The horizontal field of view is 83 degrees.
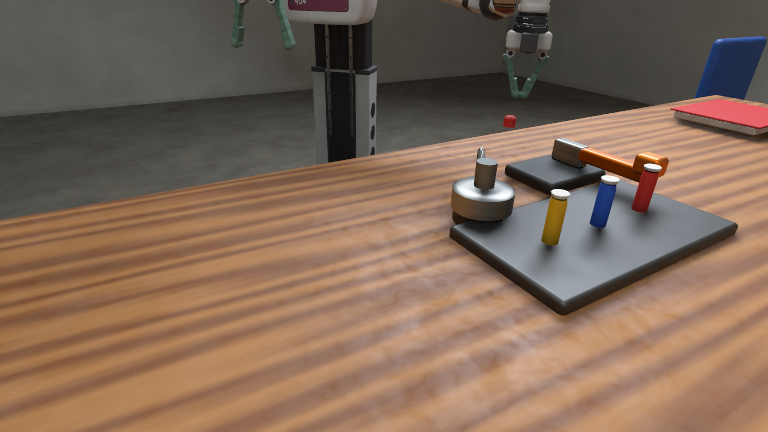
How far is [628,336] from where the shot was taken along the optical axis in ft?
1.76

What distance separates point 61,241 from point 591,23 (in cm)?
618.1

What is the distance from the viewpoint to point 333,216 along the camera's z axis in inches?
31.54

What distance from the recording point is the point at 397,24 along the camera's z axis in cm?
566.5

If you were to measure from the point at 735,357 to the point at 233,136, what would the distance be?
11.977ft

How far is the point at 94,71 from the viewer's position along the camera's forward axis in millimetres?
4244

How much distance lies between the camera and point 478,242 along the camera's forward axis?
0.69 m

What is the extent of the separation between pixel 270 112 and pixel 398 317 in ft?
13.64

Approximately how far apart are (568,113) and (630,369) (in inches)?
181.40

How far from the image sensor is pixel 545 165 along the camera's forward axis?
976 millimetres

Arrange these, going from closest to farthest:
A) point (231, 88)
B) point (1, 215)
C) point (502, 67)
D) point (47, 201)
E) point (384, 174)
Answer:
1. point (384, 174)
2. point (1, 215)
3. point (47, 201)
4. point (231, 88)
5. point (502, 67)

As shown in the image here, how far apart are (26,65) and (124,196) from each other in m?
2.54

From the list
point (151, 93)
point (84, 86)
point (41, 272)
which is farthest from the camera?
point (151, 93)

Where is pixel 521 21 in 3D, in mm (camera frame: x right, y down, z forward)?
(272, -385, 867)

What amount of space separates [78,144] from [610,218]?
3844 millimetres

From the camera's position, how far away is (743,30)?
4.18 metres

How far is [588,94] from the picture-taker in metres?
5.50

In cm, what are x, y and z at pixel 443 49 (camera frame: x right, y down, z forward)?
(83.9, -234.8, 617.7)

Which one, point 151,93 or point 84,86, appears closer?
point 84,86

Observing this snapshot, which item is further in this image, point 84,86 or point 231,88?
point 231,88

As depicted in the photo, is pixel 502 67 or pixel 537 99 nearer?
pixel 537 99

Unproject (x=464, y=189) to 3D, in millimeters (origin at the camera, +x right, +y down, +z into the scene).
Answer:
(140, -46, 761)

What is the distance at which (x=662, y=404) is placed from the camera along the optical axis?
0.45 metres
